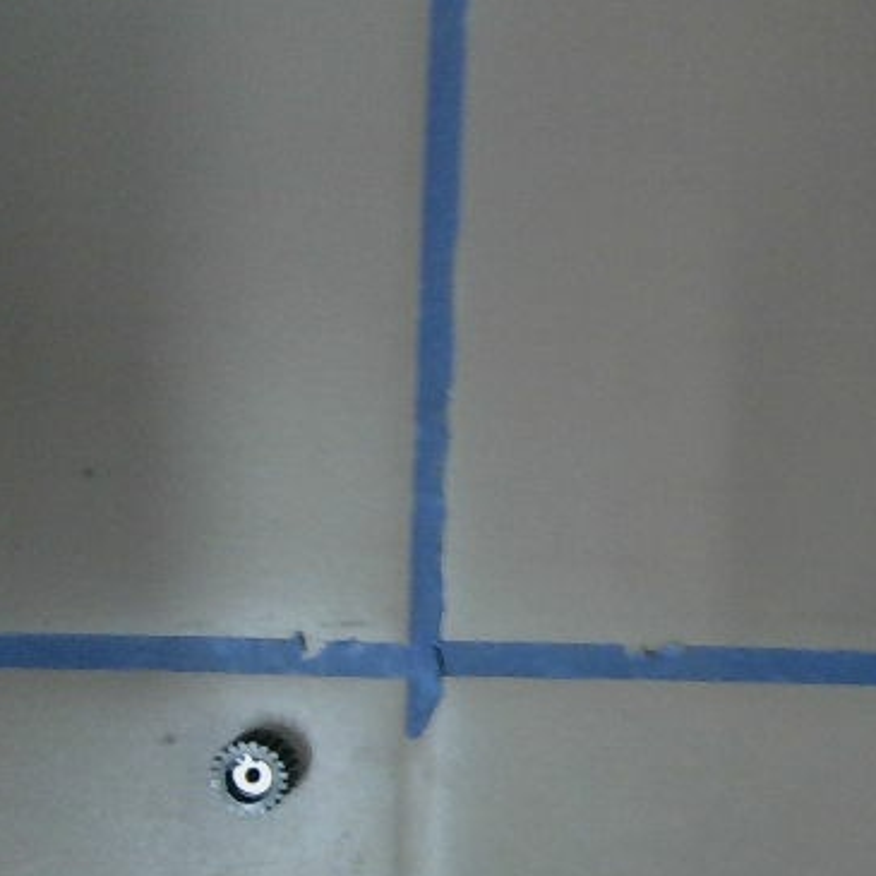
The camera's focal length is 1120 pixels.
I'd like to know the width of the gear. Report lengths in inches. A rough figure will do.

About 1in

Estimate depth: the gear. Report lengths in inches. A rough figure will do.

About 12in

